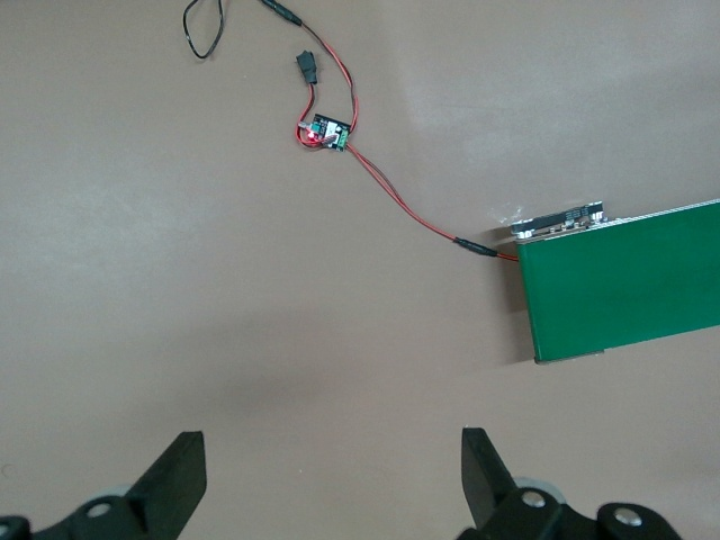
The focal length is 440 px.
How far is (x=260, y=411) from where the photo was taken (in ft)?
2.057

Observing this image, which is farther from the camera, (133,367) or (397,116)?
(133,367)

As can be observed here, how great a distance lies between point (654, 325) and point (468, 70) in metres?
0.389

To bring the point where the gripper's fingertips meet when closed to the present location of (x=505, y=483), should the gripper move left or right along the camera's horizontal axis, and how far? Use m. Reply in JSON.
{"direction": "right", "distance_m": 0.048}

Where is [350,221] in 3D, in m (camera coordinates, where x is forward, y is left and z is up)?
(0.585, 0.017, 0.072)

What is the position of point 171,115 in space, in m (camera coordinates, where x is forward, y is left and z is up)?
(0.569, 0.252, 0.210)

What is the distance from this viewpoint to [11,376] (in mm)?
628

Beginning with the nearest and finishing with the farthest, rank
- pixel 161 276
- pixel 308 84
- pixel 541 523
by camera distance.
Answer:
pixel 541 523 → pixel 308 84 → pixel 161 276

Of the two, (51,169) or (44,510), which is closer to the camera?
(51,169)

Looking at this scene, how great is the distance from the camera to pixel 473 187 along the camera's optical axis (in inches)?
22.61

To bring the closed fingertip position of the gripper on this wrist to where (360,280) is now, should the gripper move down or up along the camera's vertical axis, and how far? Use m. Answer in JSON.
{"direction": "up", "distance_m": 0.054}

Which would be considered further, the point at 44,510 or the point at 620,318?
the point at 44,510

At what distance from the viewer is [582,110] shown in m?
0.557

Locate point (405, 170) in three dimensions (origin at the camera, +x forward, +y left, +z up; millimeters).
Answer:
(574, -55, 137)

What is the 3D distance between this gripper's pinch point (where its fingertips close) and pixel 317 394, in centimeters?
47.3

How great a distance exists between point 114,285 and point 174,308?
0.091 m

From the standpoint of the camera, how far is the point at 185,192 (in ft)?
1.917

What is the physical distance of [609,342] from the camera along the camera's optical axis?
1.723 ft

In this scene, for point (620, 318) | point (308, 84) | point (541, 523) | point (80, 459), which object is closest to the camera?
point (541, 523)

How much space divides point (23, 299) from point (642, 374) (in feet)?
2.886

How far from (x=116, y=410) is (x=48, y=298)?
185 millimetres

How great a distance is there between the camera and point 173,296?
605mm

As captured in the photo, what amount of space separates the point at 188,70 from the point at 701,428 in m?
0.859

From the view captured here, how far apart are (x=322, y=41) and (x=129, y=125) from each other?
27.6 cm

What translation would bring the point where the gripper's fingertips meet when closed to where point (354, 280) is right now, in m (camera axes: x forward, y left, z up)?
(0.432, 0.001, 0.054)

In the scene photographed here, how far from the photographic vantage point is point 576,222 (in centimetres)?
53.1

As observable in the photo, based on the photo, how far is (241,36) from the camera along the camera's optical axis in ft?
1.814
